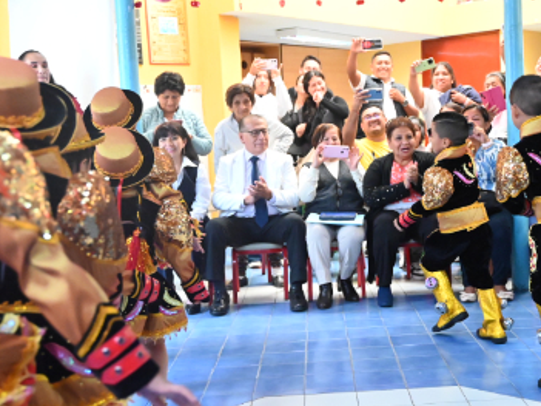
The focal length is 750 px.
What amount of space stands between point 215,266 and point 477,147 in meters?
1.93

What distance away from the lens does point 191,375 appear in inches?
146

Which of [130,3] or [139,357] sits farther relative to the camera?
[130,3]

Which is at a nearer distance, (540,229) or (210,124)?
(540,229)

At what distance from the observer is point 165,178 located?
2.59 meters

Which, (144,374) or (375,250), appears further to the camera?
(375,250)

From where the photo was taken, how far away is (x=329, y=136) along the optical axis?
17.9 ft

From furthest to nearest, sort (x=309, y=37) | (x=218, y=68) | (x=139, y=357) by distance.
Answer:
(x=309, y=37) > (x=218, y=68) > (x=139, y=357)

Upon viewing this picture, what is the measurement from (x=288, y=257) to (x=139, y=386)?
3.89 meters

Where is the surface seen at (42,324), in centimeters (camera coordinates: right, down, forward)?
(-47, 25, 162)

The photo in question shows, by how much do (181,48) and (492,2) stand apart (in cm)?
552

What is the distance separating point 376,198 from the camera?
5.10m

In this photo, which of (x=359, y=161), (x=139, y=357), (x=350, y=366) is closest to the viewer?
(x=139, y=357)

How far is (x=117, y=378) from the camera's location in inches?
53.1

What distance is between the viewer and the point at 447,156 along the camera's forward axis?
151 inches

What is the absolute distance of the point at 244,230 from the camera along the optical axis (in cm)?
533

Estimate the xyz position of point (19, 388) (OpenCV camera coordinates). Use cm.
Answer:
(-44, 33, 139)

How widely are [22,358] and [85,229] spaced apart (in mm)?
352

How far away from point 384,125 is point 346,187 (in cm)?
56

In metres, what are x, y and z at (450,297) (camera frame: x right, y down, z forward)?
(1.01, 0.53, 4.12)

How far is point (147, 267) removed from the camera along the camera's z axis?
2551 millimetres

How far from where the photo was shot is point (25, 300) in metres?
1.60

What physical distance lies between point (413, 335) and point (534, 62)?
9894 mm
